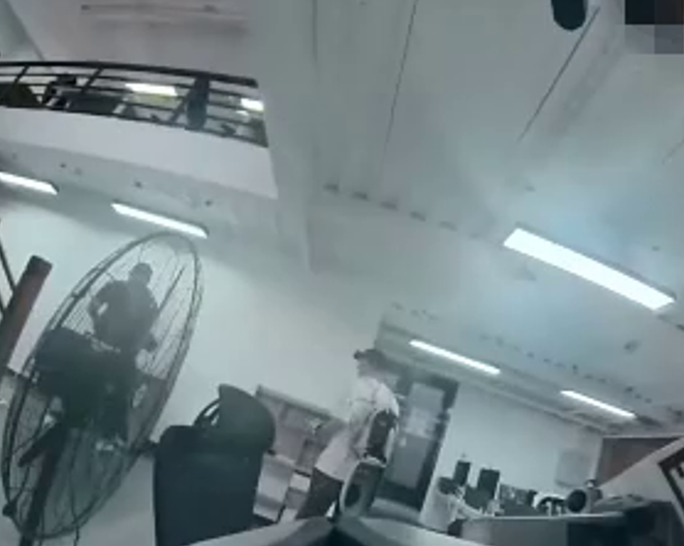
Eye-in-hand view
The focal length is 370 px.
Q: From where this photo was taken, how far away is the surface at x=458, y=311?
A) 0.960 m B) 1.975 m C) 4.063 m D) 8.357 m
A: C
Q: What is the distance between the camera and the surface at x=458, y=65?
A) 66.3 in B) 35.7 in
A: A
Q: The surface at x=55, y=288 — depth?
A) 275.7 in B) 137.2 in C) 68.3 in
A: B
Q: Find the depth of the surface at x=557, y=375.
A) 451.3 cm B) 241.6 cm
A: A
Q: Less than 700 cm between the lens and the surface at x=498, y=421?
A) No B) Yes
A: B
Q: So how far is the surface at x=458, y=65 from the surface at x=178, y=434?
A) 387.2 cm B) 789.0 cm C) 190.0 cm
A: C
